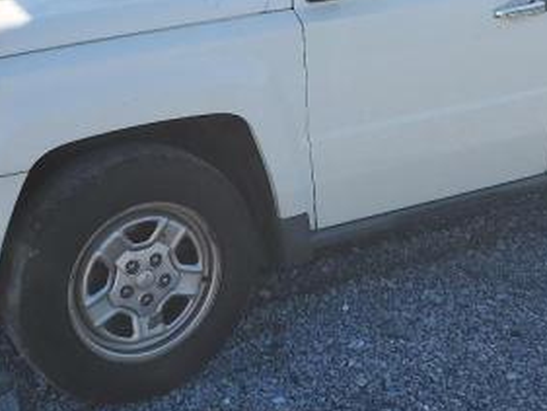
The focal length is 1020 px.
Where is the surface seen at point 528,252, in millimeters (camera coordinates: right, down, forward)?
(1134, 205, 4539)

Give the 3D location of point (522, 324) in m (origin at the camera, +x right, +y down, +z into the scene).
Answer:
(0.95, 0.45, 3.93)

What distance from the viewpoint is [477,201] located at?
4131mm

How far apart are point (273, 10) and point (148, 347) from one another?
1204 millimetres

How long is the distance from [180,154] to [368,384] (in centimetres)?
103

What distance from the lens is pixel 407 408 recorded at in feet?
11.3

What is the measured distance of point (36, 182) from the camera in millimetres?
3207

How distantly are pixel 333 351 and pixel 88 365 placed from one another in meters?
0.92

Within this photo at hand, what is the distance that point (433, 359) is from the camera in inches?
146

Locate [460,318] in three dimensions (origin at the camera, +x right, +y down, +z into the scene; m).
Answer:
(0.72, 0.43, 3.98)

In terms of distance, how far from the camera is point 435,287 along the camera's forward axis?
4.22 m

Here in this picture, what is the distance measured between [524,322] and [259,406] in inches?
44.9

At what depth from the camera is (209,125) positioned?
11.4 feet

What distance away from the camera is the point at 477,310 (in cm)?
403

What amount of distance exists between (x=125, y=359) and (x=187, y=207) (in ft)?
1.76

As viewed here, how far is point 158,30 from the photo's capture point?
3.24 metres

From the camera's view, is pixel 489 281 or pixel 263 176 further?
pixel 489 281

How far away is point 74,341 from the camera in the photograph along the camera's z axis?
3.28m

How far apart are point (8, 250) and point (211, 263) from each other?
0.69 meters

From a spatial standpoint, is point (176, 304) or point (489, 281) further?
point (489, 281)

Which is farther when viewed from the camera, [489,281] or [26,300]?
[489,281]
